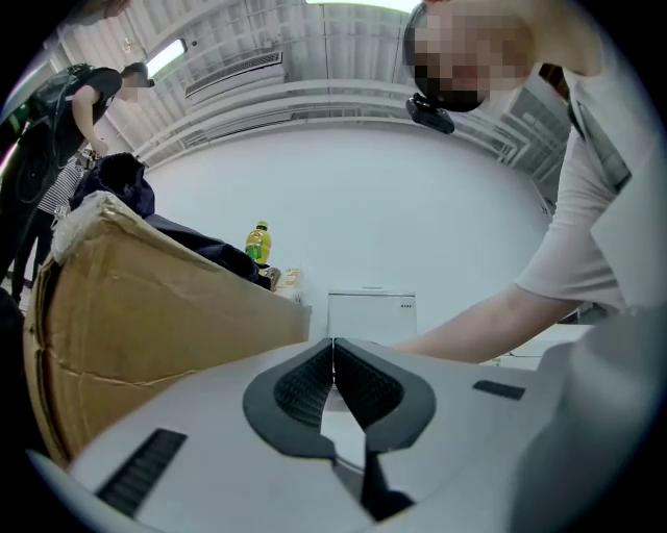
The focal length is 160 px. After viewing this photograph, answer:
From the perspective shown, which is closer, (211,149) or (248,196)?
(248,196)

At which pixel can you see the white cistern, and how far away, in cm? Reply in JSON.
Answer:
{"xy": [370, 309], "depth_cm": 58.0}

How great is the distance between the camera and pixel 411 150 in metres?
1.221

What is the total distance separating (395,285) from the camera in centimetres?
82.7

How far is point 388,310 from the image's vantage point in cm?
57.5

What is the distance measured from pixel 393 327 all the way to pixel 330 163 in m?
1.252

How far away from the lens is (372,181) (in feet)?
3.533

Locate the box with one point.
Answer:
(136, 311)

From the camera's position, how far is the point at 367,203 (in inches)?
39.74

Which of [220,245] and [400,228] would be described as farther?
[400,228]

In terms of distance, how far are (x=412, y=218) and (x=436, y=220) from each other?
18.8 cm

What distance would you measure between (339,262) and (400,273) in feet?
1.165

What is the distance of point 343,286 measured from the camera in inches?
32.89

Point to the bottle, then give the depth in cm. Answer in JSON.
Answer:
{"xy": [257, 242], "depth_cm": 37.3}

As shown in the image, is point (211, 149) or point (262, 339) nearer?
point (262, 339)

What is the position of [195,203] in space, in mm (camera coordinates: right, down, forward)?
(-1260, -571, 1122)

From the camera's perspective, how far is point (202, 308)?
0.129m

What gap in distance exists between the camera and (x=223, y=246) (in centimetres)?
15.8

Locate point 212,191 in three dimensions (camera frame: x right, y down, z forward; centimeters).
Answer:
(-109.6, -67.9, 115.0)

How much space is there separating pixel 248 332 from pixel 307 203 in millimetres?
968
